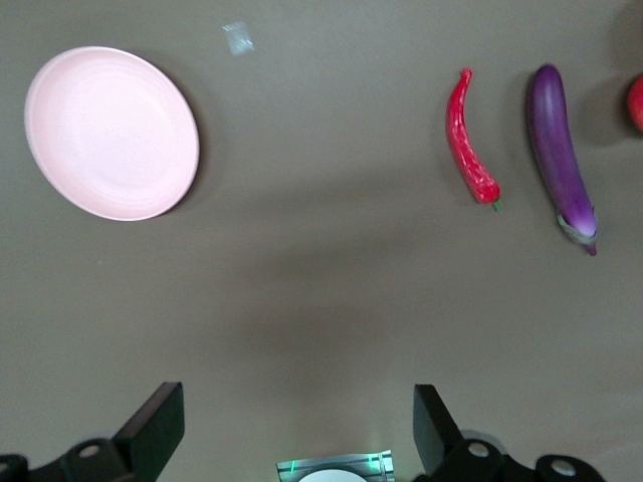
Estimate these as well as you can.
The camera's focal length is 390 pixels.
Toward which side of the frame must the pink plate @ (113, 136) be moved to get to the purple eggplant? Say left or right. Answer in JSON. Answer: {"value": "right"}
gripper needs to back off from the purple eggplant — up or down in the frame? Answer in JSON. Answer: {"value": "down"}
